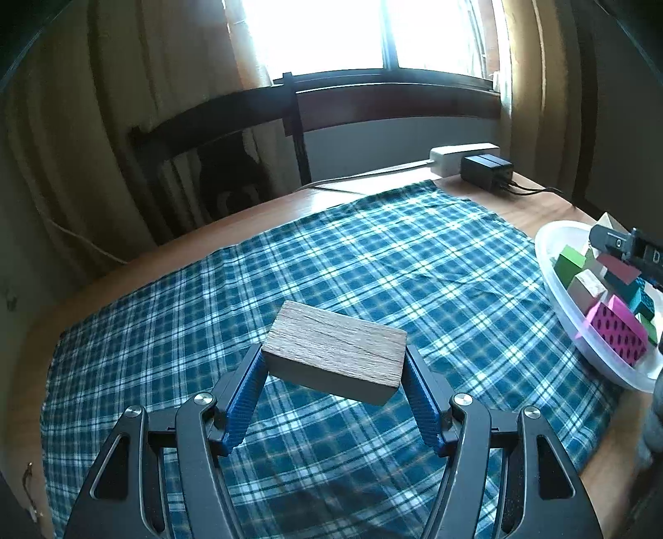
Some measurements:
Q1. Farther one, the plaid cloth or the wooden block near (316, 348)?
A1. The plaid cloth.

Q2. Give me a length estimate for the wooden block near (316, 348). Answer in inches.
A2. Approx. 2.3 inches.

